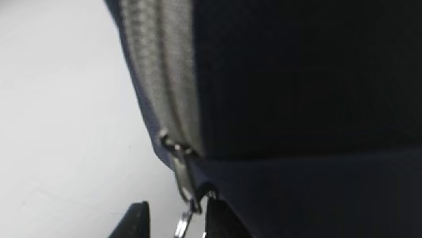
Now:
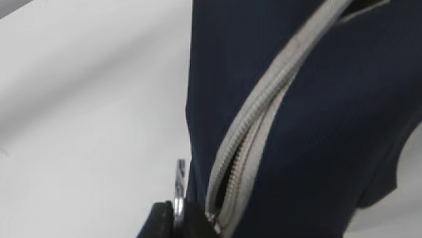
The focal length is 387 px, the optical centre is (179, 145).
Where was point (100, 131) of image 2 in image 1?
[70, 14]
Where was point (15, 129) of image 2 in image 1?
out of view
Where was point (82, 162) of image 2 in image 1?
[43, 51]
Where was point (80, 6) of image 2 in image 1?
out of view
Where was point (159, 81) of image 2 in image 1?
out of view
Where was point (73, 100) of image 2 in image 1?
out of view
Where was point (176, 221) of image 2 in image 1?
on the gripper
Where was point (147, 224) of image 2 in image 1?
on the gripper
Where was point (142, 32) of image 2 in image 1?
out of view
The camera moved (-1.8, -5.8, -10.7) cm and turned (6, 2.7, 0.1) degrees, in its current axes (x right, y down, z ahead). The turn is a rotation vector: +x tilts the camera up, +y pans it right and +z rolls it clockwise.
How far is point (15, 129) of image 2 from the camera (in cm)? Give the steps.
Match in image 1: out of view, so can't triangulate
Depth ~ 47.8 cm
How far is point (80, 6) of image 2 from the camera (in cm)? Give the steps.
Match in image 1: out of view, so can't triangulate
Depth ~ 68.6 cm
